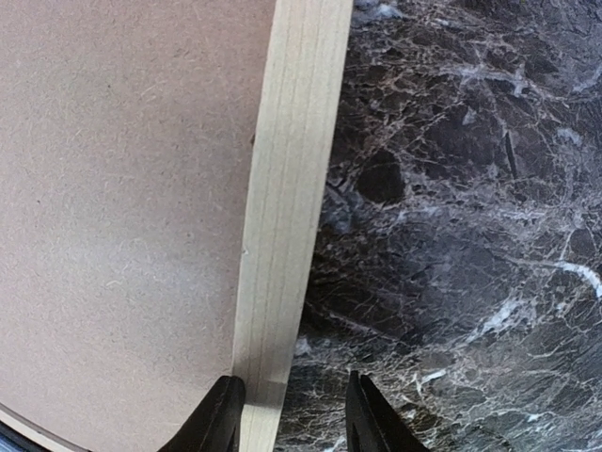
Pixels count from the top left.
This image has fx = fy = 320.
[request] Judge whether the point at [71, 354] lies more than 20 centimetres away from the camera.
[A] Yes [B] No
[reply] B
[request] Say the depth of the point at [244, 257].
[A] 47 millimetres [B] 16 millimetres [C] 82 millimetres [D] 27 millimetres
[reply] C
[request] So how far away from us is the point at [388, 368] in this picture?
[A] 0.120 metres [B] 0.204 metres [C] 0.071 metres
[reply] A
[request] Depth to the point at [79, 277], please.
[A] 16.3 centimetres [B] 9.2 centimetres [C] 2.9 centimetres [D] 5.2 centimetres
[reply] B
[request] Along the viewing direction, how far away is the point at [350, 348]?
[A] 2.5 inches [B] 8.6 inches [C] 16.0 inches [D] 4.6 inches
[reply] D
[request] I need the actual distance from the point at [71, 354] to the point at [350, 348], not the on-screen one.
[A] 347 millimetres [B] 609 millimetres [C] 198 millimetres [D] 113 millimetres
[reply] D
